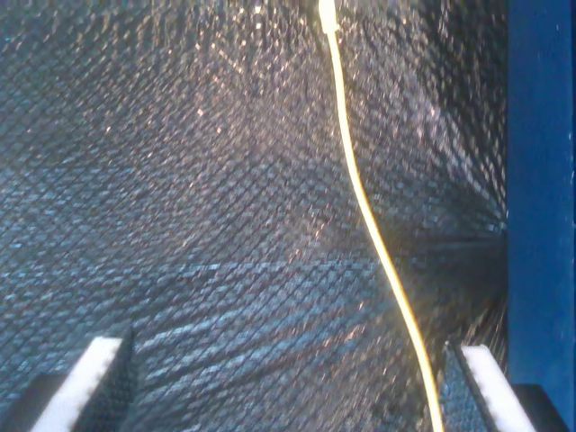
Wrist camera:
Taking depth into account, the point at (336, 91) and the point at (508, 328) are 0.228 m apart.
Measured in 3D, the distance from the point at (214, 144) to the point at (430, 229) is 0.181 m.
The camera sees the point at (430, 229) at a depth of 0.430 m.
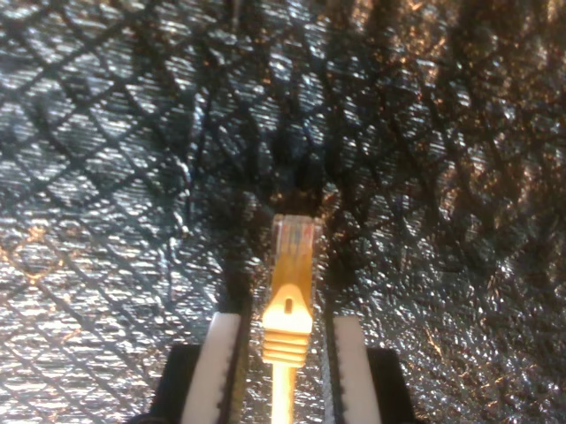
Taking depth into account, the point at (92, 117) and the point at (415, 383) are 0.121 m apart.
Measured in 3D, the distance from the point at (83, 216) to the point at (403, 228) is 0.076 m.
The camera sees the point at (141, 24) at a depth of 0.100 m.
